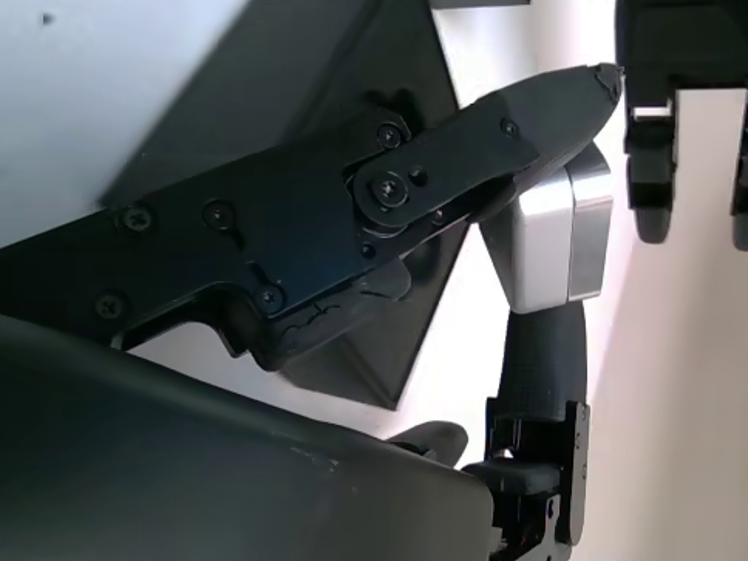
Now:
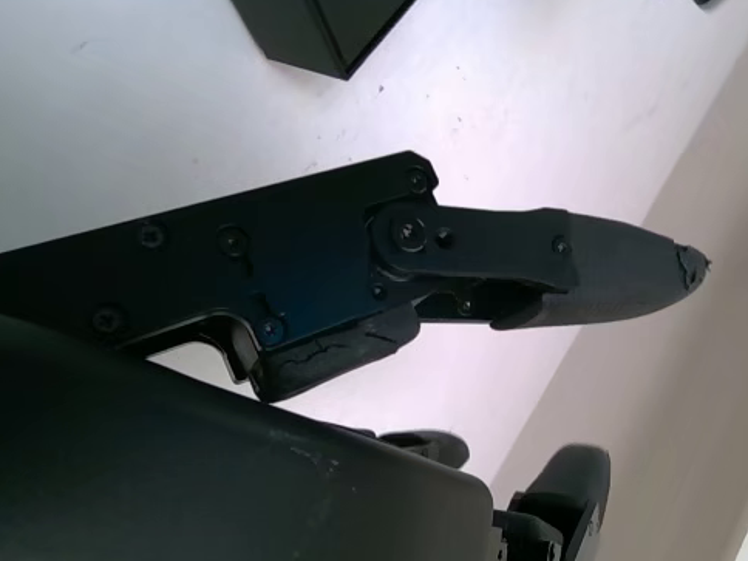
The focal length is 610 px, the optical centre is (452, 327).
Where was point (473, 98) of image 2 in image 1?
[478, 318]
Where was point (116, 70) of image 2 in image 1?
hidden
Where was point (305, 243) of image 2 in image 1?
on the gripper
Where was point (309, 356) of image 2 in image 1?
on the gripper
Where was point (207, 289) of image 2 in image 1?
on the gripper
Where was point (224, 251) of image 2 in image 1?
on the gripper
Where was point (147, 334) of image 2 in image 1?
on the gripper
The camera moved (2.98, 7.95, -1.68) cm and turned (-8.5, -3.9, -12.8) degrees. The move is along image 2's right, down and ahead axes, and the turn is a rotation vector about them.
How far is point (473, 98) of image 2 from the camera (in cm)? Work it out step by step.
Same point in image 1: (478, 318)
Lens distortion: small
Corrected for the turn = (478, 318) rotated by (8.5, 3.9, 12.8) degrees = (532, 238)
Parallax in y = 238 - 98 = 140 px
Pixels from centre = 238 - 327 = -89 px
Depth = (focal length * move down - pixels from centre * move ahead) / parallax = (610 * 7.95 - (-89) * (-1.68)) / 140 = (4849.5 - 149.52) / 140 = 4699.98 / 140 = 33.6 cm
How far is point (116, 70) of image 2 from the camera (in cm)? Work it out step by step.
Same point in image 1: hidden, so can't triangulate
Depth ≈ 17.3 cm
